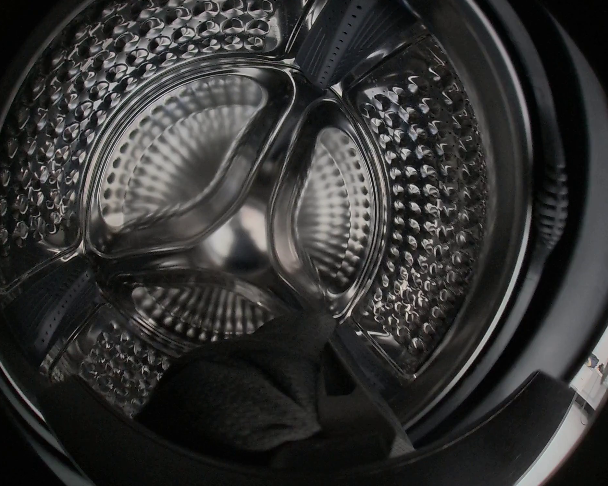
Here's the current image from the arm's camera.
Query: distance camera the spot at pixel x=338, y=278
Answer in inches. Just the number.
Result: 12.1
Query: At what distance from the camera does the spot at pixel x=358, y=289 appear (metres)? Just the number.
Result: 0.320
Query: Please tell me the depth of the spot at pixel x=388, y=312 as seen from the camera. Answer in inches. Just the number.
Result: 10.2
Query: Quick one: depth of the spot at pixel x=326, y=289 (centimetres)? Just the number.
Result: 30.2
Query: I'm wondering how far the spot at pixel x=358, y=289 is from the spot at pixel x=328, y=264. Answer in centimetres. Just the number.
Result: 9.4
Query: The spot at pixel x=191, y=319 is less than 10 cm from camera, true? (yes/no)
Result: No
